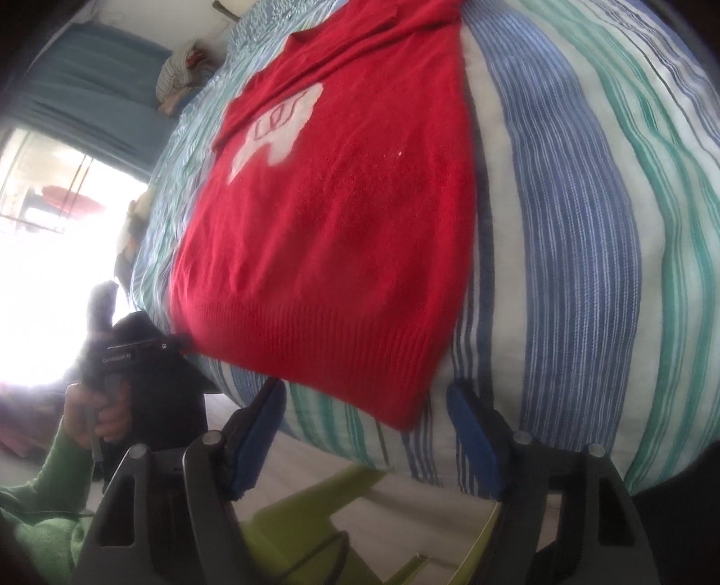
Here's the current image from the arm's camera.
farther target (the spot at x=348, y=284, the spot at x=220, y=179) - The spot at x=220, y=179
the spot at x=153, y=177 observed depth - 894 mm
Euclidean distance the spot at x=227, y=166 to the spot at x=303, y=469 - 870 mm
the spot at x=303, y=469 depth from viewpoint - 785 mm
less depth (the spot at x=400, y=294 vs the spot at x=227, y=166) - The spot at x=400, y=294
camera-to-spot at x=429, y=476 distance - 118 mm
range the spot at x=429, y=476 to the spot at x=220, y=179 - 329 mm
